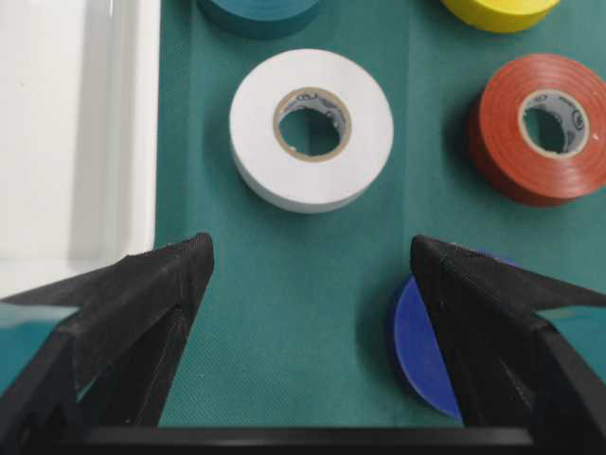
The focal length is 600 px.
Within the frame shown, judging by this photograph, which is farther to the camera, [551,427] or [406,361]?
[406,361]

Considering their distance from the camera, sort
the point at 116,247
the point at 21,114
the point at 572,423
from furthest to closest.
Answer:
1. the point at 21,114
2. the point at 116,247
3. the point at 572,423

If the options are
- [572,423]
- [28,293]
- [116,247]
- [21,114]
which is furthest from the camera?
[21,114]

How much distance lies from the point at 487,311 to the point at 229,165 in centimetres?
19.1

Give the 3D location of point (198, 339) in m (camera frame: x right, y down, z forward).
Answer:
(-0.042, 0.052, 0.267)

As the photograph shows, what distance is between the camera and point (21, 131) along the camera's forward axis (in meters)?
0.277

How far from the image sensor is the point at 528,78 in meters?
0.293

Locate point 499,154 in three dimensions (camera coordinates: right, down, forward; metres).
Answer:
(0.097, -0.033, 0.282)

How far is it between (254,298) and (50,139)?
119 millimetres

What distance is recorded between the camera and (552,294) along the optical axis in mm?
107

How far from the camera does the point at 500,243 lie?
0.293 m

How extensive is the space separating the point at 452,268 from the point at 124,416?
76 millimetres

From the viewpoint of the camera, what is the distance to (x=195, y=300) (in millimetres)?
156

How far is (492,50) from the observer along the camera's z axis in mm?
318

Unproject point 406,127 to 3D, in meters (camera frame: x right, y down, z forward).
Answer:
(0.057, -0.048, 0.302)

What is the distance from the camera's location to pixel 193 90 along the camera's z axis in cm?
29.3

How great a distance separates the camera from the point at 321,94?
0.281 meters

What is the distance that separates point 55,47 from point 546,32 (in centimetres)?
25.5

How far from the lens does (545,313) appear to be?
98 mm

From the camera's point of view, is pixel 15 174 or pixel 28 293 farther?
pixel 15 174

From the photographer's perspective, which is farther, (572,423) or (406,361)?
(406,361)

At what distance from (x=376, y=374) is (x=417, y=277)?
11.9 centimetres

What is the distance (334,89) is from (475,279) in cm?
17.9
